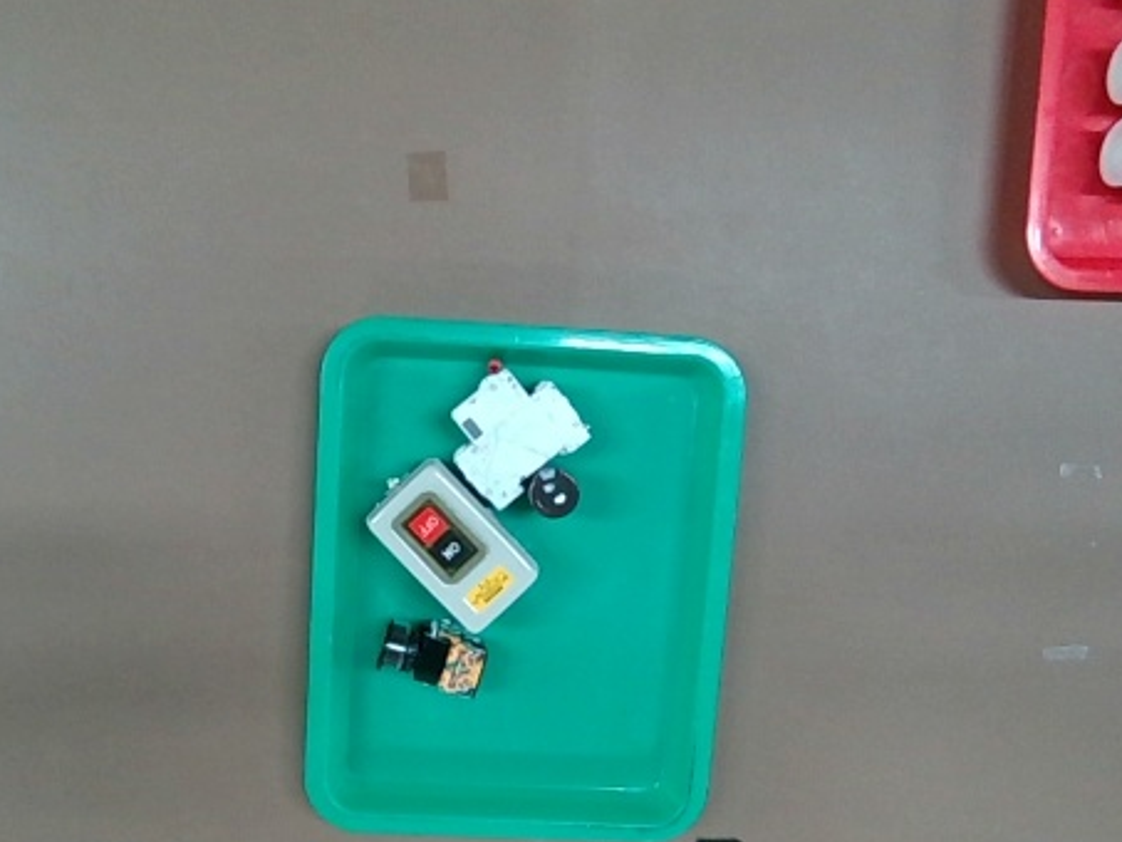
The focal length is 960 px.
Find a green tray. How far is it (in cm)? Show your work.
Position in the image: (585, 736)
Edge pixels: (506, 834), (536, 327)
Apparent span = sqrt((536 - 506)^2 + (834 - 327)^2) = 508 px
Actual span ≈ 32.8 cm
Distance = focal length * actual span / apparent span = 960 * 32.8 / 508 = 62.0 cm
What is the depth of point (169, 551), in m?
0.617
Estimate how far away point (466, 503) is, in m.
0.574
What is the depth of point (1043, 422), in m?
0.638
